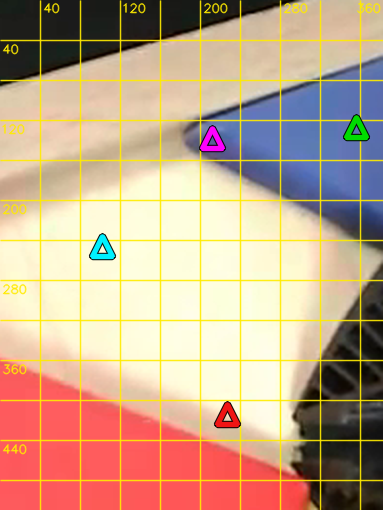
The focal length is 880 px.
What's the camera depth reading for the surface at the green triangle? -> Around 13.3 centimetres.
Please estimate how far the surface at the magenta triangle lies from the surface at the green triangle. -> Around 2.3 centimetres.
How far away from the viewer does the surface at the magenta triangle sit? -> Around 12.5 centimetres.
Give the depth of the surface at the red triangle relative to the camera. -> Around 12.2 centimetres.
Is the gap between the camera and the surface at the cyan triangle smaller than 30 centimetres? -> Yes.
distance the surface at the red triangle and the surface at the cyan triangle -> Around 2.9 centimetres.
